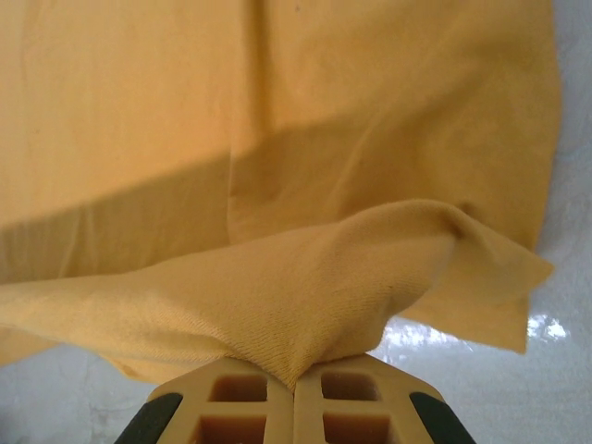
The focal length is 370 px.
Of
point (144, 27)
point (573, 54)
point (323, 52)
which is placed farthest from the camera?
point (144, 27)

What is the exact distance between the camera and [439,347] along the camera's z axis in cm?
16.8

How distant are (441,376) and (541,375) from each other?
40 mm

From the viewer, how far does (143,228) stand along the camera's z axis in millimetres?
247

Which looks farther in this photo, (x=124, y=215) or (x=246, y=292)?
(x=124, y=215)

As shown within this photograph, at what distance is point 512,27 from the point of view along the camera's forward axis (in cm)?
13.4

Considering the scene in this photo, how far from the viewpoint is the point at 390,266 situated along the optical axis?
8.8 cm

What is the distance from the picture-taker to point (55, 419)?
0.369 m

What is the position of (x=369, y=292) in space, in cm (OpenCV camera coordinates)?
(1.7, 1.6, 8.1)

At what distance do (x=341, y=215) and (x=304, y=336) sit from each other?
0.356 ft

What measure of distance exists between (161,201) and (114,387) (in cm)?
18.1

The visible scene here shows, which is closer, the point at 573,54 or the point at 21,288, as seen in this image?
the point at 573,54

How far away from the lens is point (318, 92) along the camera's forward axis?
0.575 ft

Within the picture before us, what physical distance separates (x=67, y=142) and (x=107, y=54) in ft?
0.268

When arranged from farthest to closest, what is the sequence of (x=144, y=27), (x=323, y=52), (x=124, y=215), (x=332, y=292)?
(x=124, y=215) → (x=144, y=27) → (x=323, y=52) → (x=332, y=292)

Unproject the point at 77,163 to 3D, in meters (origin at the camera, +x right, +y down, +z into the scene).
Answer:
(-0.168, -0.044, 0.280)

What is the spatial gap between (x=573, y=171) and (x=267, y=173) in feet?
0.439

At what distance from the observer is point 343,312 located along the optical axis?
77mm

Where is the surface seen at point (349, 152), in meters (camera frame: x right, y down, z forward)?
(0.026, -0.032, 0.173)

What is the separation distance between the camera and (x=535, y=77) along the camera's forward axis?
5.25 inches

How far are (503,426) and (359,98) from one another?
0.160 m

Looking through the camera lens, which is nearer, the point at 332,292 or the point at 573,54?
the point at 332,292

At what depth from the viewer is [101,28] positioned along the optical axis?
0.243m
